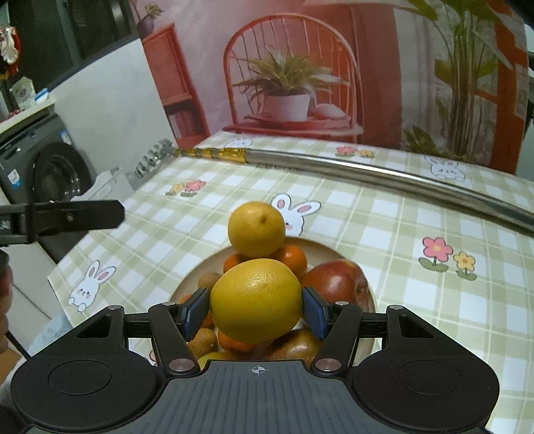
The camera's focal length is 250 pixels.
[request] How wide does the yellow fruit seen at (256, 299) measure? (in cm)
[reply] My estimate is 5.0 cm.
